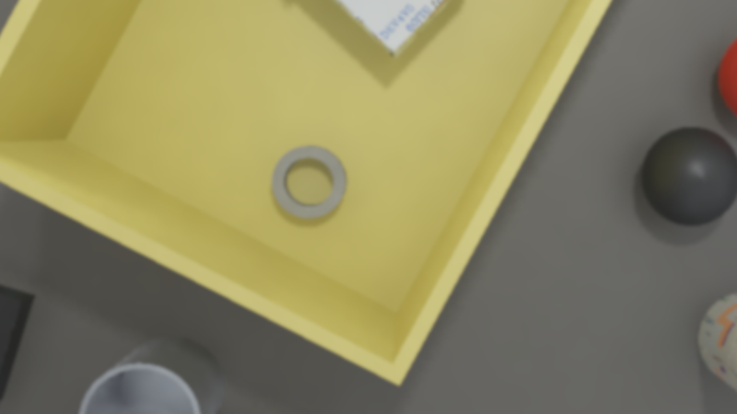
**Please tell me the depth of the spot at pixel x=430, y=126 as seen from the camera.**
749 millimetres.

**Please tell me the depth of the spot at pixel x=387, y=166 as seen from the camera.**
752 millimetres.

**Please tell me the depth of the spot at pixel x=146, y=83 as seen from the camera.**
755 millimetres.

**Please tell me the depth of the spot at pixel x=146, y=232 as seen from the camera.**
603 millimetres.

